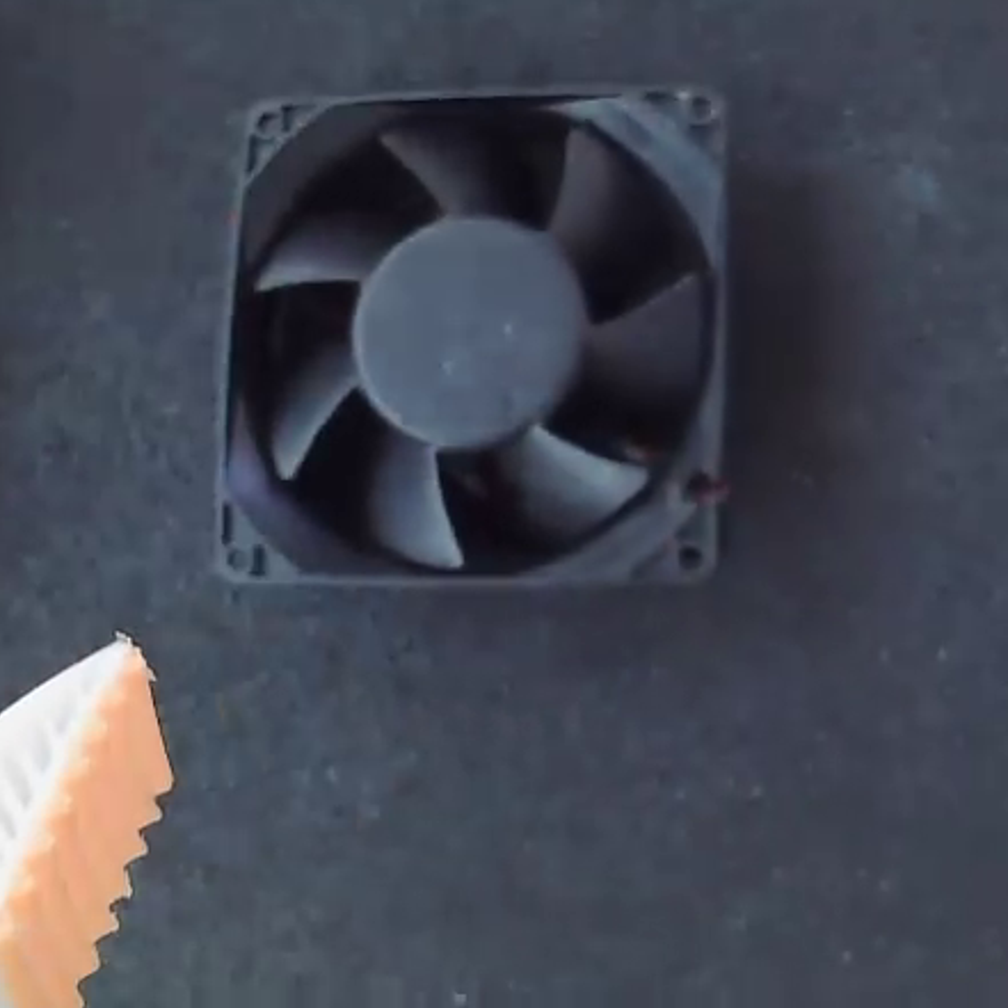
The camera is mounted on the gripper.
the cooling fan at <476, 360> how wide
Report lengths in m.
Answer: 0.093 m
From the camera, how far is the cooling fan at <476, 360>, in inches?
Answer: 8.9 in
